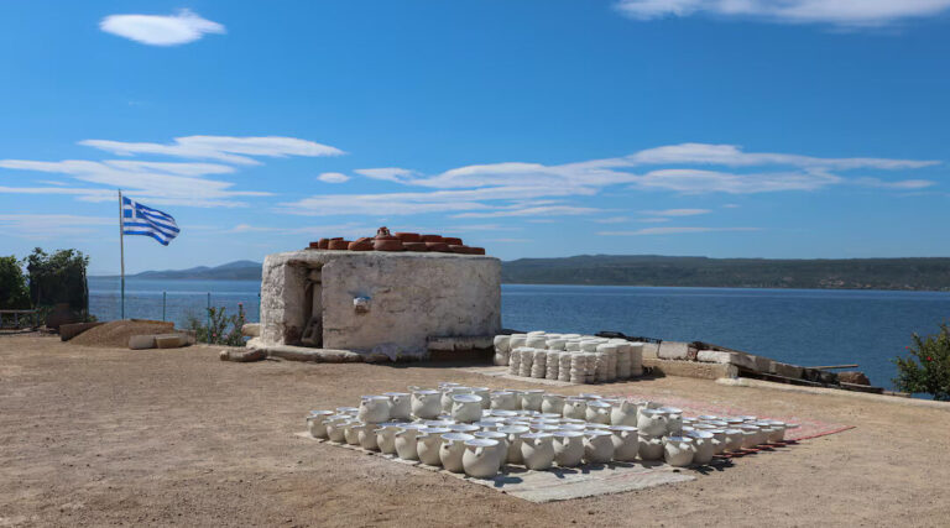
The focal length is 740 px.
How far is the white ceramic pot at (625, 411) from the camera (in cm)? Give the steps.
Opposite edges: (610, 413), (637, 413)
Physical size ≈ 27.3 cm
Size in pixels = 637 − 610 = 27 px
Distance = focal length × physical size ÷ size in pixels = 740 × 27.3 ÷ 27 = 748.2 cm
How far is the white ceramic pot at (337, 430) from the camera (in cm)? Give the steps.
Opposite edges: (339, 414), (339, 443)
Physical size ≈ 28.8 cm
Size in pixels = 443 − 414 = 29 px
Distance = focal length × physical size ÷ size in pixels = 740 × 28.8 ÷ 29 = 734.9 cm
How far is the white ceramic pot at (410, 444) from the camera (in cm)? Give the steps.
Opposite edges: (409, 424), (409, 460)
Physical size ≈ 31.9 cm
Size in pixels = 460 − 424 = 36 px
Distance = focal length × physical size ÷ size in pixels = 740 × 31.9 ÷ 36 = 655.7 cm
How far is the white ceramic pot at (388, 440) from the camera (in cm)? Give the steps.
Opposite edges: (388, 422), (388, 454)
Physical size ≈ 29.5 cm
Size in pixels = 454 − 422 = 32 px
Distance = focal length × physical size ÷ size in pixels = 740 × 29.5 ÷ 32 = 682.2 cm
